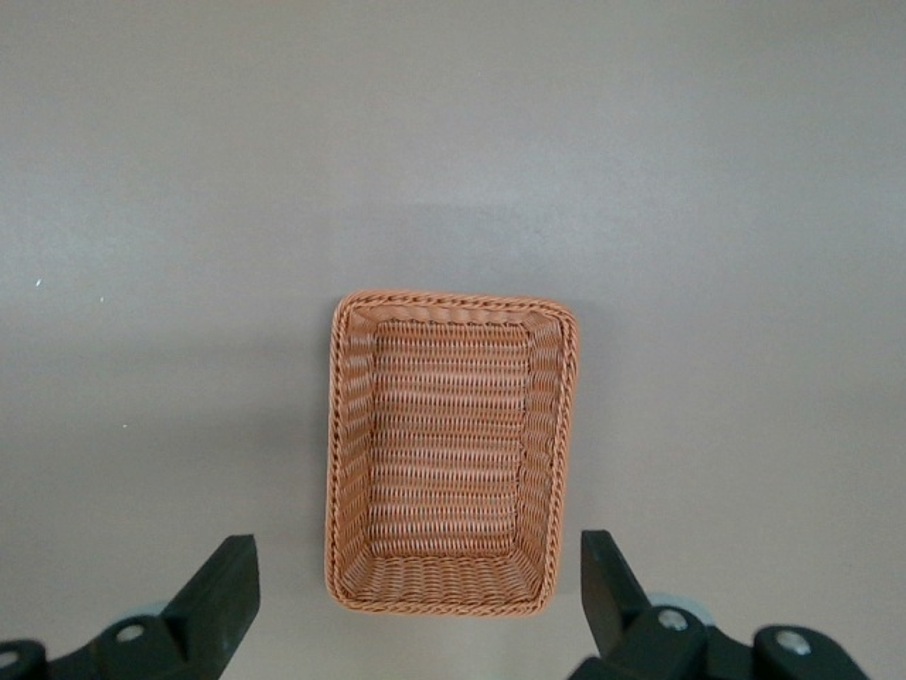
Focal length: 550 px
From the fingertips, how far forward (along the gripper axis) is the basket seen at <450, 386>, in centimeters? Approx. 43.8 centimeters.
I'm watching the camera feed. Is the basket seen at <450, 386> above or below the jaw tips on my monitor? Above.
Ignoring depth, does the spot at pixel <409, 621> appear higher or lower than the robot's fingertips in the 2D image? Lower.
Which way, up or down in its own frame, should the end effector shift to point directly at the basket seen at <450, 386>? Down.
